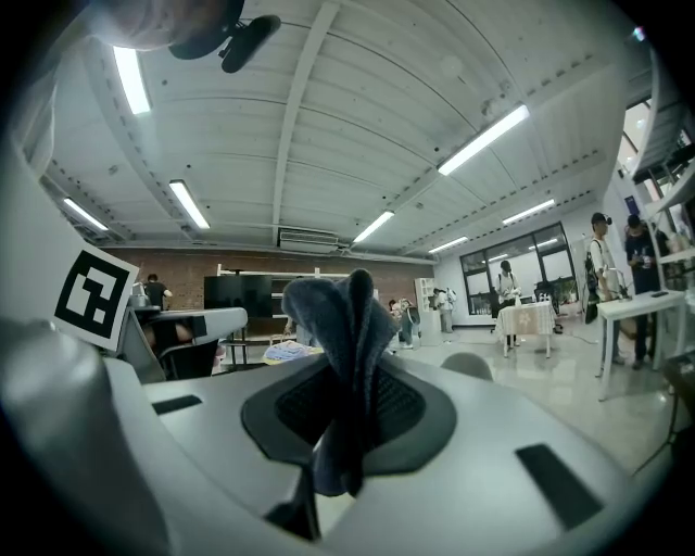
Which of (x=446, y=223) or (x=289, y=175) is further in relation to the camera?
(x=446, y=223)

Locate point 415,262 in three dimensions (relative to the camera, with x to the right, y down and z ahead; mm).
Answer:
(2211, -320, 5572)

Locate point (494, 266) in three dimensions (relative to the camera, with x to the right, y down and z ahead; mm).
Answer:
(4490, -148, 4234)

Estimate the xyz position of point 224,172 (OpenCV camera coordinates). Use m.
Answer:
(-1.776, -1.372, 1.710)

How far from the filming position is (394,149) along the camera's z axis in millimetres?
1732

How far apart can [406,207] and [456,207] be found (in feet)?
3.75

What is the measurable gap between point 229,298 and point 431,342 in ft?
15.07

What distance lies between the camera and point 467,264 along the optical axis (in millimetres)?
5077

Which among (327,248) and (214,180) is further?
(327,248)

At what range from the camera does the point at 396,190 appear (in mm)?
2530

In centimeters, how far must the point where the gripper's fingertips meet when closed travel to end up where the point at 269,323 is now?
377.3

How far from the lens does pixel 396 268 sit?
5.45 metres

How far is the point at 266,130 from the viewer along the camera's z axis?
4.331 feet

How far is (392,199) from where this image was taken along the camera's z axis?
108.50 inches

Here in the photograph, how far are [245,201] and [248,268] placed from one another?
67.58 inches

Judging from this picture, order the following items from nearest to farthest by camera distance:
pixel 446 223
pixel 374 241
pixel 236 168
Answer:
pixel 236 168, pixel 446 223, pixel 374 241

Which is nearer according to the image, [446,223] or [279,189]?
[279,189]

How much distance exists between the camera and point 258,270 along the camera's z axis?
3.61 m

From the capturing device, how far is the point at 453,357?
2.588ft

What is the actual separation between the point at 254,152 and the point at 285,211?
1.35m

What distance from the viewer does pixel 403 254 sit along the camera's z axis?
5.34 m

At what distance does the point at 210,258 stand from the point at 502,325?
19.599 ft

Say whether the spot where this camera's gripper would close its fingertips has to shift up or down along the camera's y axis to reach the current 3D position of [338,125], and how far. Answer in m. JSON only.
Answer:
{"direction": "up", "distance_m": 1.608}

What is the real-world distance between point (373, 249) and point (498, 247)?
4093mm

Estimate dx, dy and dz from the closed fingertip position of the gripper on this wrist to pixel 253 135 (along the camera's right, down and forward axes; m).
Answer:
(-1.088, -1.557, 1.222)

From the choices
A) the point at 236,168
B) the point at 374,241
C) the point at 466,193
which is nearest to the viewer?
the point at 236,168

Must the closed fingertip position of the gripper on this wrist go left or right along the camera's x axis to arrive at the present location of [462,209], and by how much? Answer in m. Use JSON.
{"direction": "right", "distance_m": 2.374}
